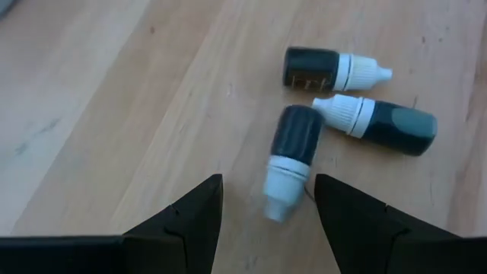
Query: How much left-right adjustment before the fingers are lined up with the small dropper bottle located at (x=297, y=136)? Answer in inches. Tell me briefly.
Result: From here, 0.4 inches to the right.
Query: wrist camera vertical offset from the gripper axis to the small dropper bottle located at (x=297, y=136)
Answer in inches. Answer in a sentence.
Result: Moving 0.8 inches up aligns it.
